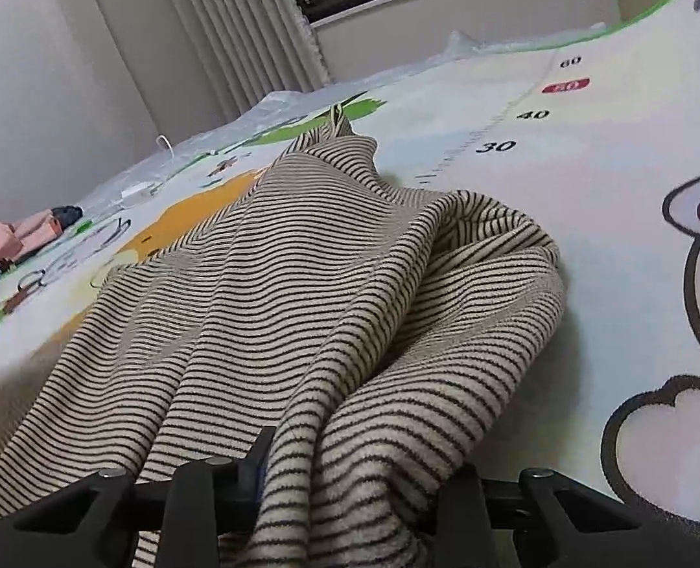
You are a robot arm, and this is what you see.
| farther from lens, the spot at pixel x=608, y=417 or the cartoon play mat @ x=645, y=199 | the cartoon play mat @ x=645, y=199 |
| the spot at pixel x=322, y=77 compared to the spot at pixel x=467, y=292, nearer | the spot at pixel x=467, y=292 |
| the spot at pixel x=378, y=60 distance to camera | 211.3 cm |
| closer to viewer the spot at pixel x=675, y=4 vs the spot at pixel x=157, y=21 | the spot at pixel x=675, y=4 |
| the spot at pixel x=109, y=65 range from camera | 187.4 cm |
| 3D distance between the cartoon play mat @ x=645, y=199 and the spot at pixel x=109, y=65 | 230.1 cm |
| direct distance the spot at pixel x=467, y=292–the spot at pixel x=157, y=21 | 262.2 cm |
